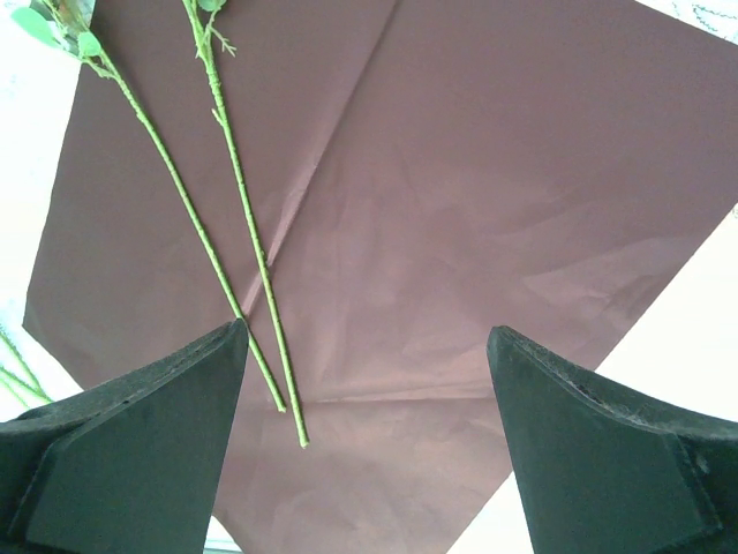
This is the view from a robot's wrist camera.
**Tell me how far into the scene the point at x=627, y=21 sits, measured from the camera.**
Roughly 27.4 centimeters

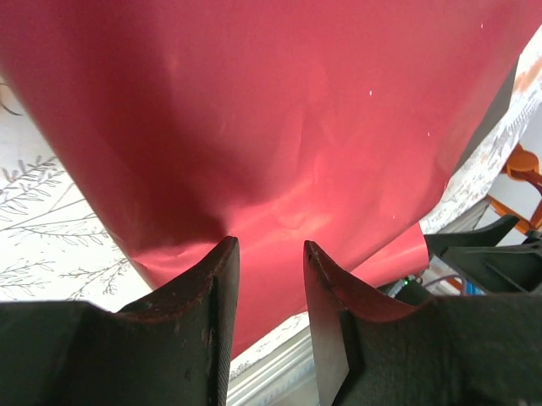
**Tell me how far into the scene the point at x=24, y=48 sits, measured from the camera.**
Roughly 8.9 centimeters

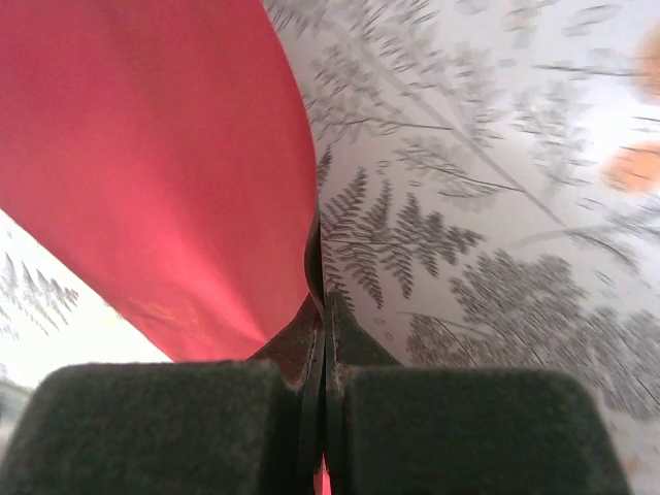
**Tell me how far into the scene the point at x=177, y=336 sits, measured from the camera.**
Roughly 29.6 centimeters

